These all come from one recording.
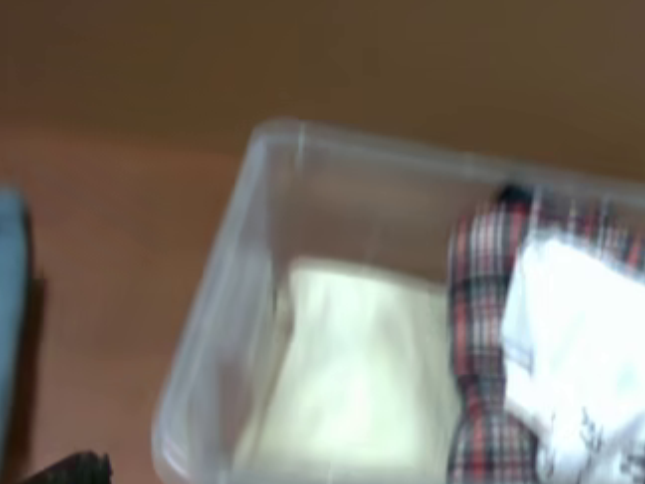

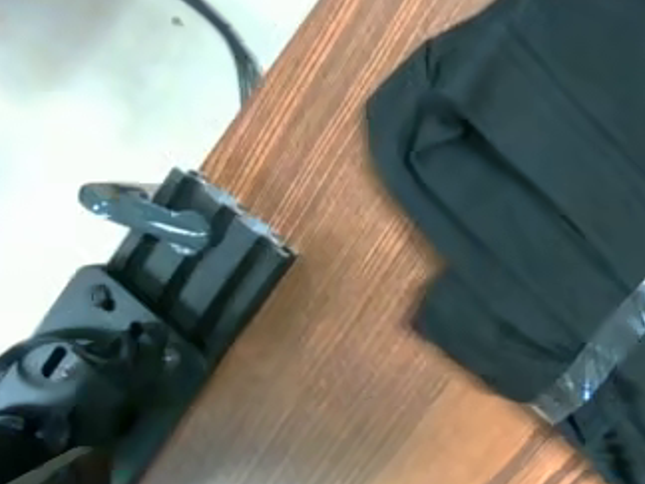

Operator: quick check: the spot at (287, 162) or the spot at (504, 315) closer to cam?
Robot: The spot at (504, 315), by the look of it.
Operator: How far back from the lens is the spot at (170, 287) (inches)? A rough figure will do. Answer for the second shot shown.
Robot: 11 inches.
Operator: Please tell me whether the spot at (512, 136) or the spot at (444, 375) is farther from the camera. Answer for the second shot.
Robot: The spot at (444, 375), I'd say.
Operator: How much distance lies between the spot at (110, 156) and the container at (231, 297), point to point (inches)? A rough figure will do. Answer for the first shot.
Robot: roughly 13 inches
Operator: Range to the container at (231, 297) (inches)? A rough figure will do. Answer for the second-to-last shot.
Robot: Depth: 14 inches.
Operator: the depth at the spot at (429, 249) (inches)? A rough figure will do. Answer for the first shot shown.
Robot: Close to 19 inches.
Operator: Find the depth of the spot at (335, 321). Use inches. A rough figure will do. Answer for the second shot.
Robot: Around 11 inches.
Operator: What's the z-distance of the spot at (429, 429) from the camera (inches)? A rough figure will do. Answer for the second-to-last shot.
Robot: Depth: 15 inches.
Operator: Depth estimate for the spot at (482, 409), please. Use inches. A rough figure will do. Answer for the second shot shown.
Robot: It's roughly 10 inches from the lens.
